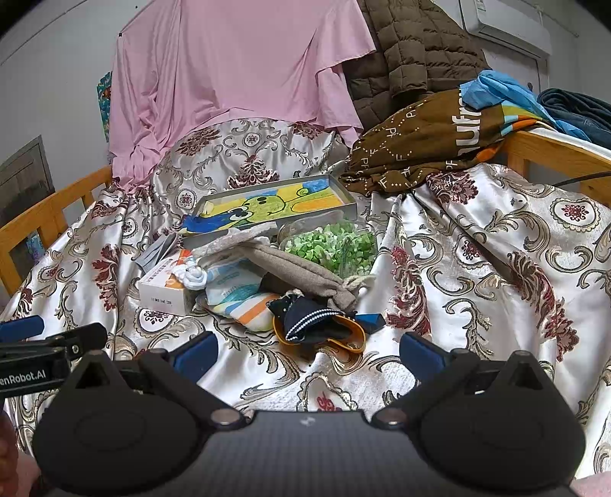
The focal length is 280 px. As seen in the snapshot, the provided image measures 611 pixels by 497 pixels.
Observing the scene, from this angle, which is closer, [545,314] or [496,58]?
[545,314]

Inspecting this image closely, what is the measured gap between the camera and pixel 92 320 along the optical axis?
314 millimetres

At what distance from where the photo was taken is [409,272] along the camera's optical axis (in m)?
0.373

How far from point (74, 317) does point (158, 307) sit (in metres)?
0.143

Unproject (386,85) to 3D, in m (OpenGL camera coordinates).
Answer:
(0.267, 0.624, -0.810)

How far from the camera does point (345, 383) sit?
24.6 centimetres

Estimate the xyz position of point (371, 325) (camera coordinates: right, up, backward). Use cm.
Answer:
(6.7, -6.4, -29.6)

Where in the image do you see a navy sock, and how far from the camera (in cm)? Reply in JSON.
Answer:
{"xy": [309, 317], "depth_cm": 27.1}

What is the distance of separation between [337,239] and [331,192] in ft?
1.069

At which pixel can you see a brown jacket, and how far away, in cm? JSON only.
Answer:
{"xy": [405, 50], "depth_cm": 64.6}

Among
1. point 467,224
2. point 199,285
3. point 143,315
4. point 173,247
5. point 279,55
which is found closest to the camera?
point 199,285

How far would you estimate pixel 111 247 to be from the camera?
43.2cm

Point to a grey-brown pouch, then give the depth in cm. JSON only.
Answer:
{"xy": [302, 270], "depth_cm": 29.8}

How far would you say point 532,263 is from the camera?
26.2cm

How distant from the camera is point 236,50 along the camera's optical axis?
3.127 feet

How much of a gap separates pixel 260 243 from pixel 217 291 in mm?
92

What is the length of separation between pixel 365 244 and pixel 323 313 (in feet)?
0.514

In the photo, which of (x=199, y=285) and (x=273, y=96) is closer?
(x=199, y=285)

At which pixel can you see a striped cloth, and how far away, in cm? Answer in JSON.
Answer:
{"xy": [244, 306], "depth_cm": 32.1}

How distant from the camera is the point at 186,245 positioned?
0.514 meters

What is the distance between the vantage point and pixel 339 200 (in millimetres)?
652
